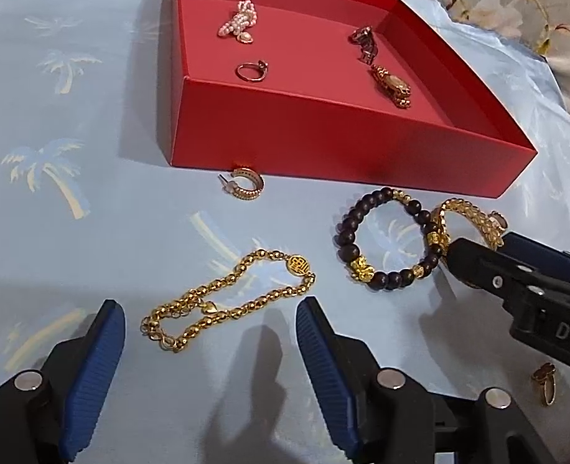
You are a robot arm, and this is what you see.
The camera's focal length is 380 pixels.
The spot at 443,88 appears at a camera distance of 31 centimeters.
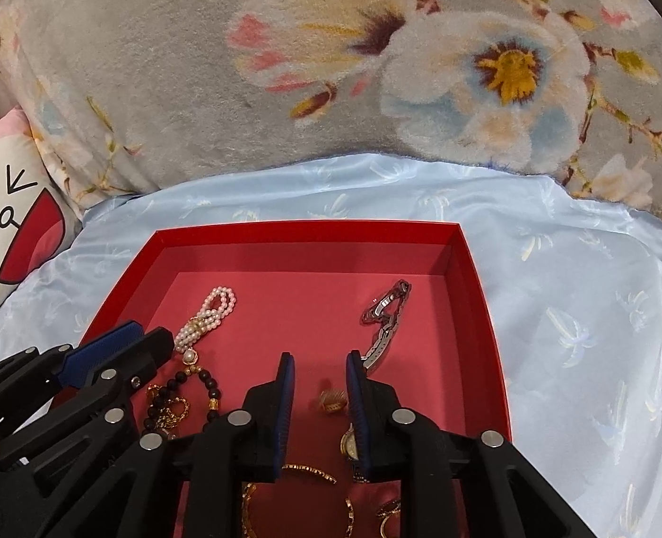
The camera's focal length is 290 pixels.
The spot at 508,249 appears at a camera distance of 20 centimeters.
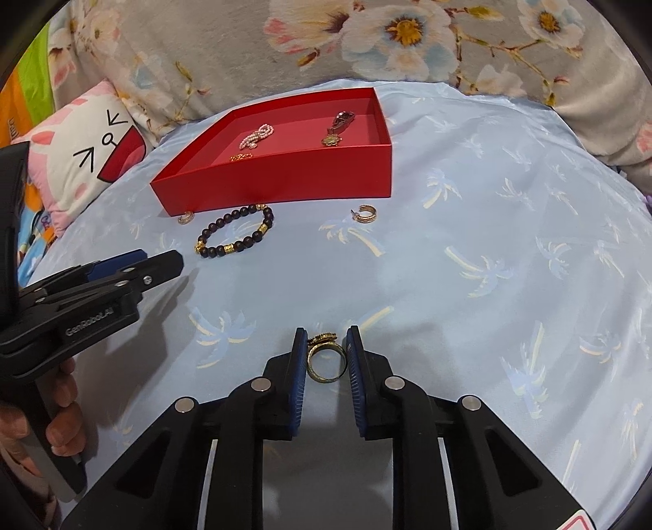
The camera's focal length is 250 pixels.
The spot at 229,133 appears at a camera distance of 35 centimeters.
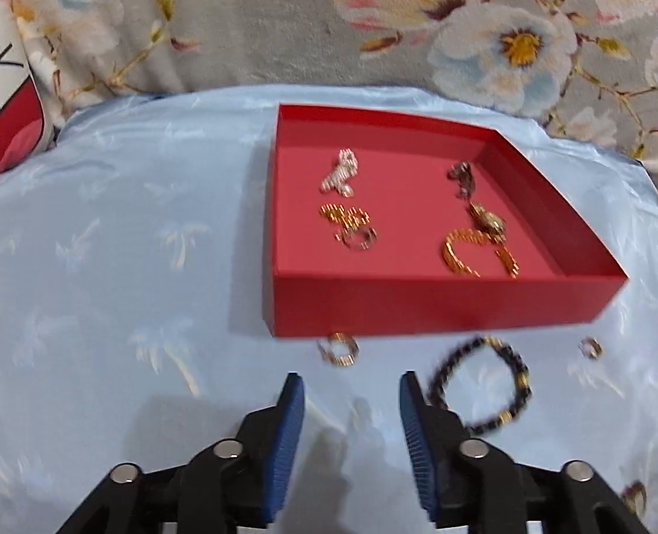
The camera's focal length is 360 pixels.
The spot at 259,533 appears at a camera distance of 11 centimeters.
